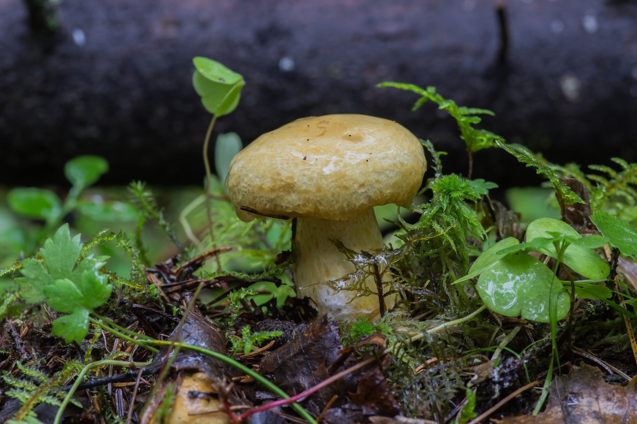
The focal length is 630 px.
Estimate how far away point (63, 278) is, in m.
0.132
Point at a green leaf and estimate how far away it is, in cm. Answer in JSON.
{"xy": [522, 288], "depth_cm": 13.6}
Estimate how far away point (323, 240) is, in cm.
17.2
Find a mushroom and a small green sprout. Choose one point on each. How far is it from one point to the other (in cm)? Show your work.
Mushroom: at (329, 195), depth: about 14.7 cm
Small green sprout: at (66, 283), depth: about 12.7 cm
Offset across the image: about 5.6 cm
Depth offset = 14.7 - 12.7 = 2.0 cm
Total distance = sqrt(offset across the image^2 + depth offset^2) = sqrt(5.6^2 + 2.0^2) = 5.9 cm
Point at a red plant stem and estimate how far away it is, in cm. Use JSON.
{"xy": [308, 390], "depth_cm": 12.9}
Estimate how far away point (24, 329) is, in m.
0.164
